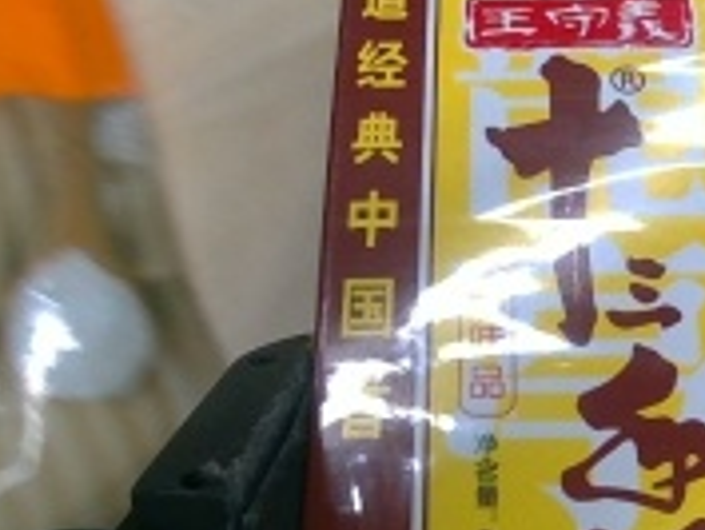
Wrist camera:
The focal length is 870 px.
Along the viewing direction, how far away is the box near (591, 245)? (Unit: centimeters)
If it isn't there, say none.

8.3 cm.

